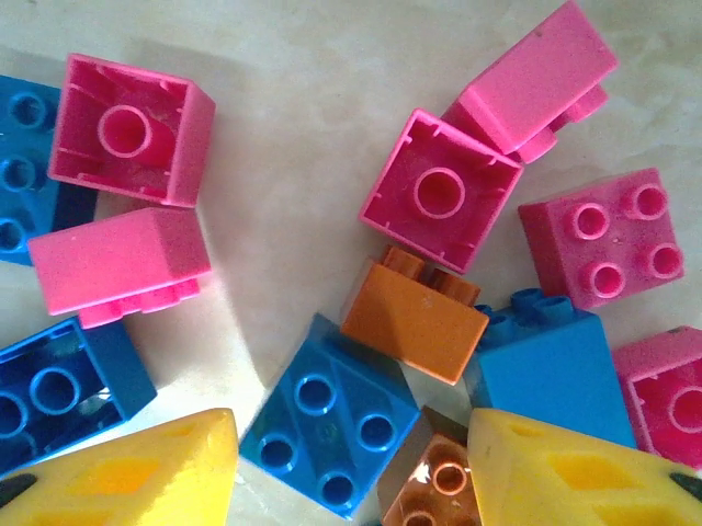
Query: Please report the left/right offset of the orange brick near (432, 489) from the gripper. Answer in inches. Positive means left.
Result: -0.9
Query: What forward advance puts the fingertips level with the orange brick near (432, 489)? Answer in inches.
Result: 0.5
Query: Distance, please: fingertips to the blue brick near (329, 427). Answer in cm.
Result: 0.7
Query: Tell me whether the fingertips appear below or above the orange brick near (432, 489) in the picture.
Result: above
